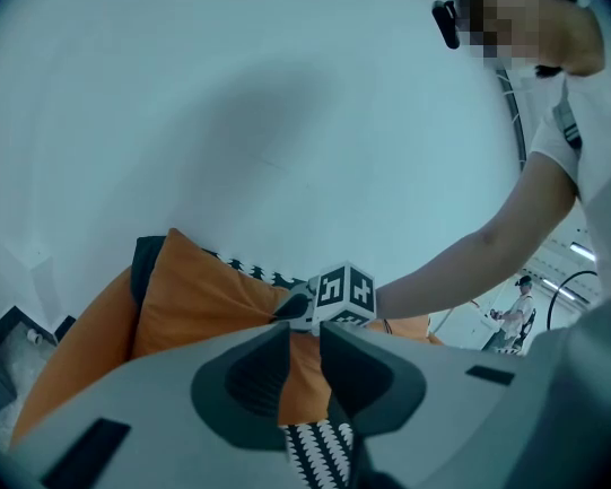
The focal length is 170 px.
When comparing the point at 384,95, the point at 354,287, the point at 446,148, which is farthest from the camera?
the point at 446,148

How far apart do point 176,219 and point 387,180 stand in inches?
27.30

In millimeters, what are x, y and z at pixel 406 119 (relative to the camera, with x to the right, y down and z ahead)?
(380, -465, 494)

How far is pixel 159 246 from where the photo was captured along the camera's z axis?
36.5 cm

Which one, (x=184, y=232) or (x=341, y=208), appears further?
(x=341, y=208)

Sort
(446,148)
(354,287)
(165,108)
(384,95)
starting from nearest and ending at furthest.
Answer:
1. (354,287)
2. (165,108)
3. (384,95)
4. (446,148)

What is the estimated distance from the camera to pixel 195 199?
0.392 metres

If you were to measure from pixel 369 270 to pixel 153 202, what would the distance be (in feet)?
2.603

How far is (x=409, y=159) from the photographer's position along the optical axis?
56.3 centimetres

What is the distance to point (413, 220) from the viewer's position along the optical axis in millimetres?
686

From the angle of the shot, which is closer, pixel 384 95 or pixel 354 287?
pixel 354 287

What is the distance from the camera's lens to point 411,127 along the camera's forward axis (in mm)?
514

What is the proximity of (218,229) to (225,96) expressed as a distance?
1.170 feet

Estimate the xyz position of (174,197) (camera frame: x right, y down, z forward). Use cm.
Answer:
(-34.2, -12.2, 36.9)

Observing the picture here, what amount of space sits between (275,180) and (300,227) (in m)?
0.163

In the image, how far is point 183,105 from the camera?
28.9 cm

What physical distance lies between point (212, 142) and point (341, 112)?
377 millimetres

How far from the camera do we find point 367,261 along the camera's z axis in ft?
2.215

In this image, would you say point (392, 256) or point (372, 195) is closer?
point (372, 195)

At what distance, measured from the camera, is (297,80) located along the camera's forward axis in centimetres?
35.3

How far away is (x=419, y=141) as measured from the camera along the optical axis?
0.548 m

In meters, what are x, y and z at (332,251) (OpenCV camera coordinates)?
(0.096, 0.024, 0.599)

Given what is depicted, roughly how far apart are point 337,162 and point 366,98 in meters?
0.245
